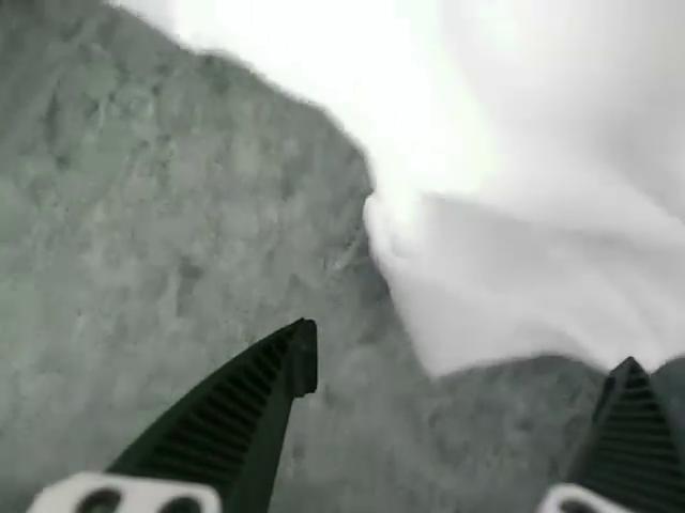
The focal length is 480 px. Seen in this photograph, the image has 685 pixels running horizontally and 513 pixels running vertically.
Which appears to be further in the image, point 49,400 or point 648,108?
point 49,400

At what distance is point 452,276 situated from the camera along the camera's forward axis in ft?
0.496

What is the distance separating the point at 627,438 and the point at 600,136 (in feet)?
0.286

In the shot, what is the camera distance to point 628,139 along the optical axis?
0.138 meters

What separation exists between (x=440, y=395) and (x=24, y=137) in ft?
0.489

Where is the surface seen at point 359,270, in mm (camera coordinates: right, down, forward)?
(2, 4, 150)

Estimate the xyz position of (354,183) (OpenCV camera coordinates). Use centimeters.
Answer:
(0.1, -2.1, 14.0)

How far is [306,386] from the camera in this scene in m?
0.122

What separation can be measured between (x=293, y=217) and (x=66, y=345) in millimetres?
85

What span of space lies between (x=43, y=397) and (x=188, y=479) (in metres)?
0.114

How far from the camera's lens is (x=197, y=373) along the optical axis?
0.525 feet

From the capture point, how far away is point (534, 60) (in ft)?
0.425

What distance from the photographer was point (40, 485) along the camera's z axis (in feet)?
0.571

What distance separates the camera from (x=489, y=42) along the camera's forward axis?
128 mm

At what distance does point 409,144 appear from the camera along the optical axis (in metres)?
0.137

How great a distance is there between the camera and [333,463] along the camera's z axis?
0.573 ft

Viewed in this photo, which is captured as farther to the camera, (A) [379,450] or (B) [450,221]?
(A) [379,450]

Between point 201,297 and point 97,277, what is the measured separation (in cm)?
3.1

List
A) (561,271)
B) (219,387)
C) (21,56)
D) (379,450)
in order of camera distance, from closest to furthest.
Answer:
(219,387) < (21,56) < (561,271) < (379,450)

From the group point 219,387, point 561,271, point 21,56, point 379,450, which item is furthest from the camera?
point 379,450

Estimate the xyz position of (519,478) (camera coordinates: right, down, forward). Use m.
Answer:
(0.062, 0.083, 0.181)

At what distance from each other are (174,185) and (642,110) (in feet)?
0.438
